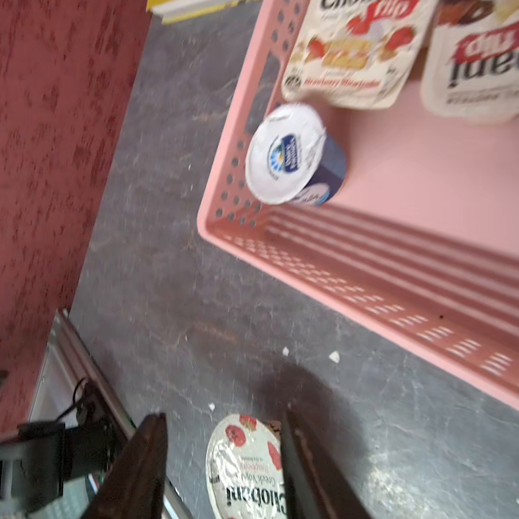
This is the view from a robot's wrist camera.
(1) Horizontal alignment with the round raspberry Chobani requires moving which way, left or right?
Solution: Right.
(2) What is the projected distance from the fingertips to the round raspberry Chobani along the approach direction?
Solution: About 4.3 inches, forward only.
(3) How far is it, along the gripper's heading, from the fingertips to the pink basket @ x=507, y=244?
Solution: Looks like 5.0 inches.
(4) Do you need to move left to be aligned with the pink basket?
Solution: no
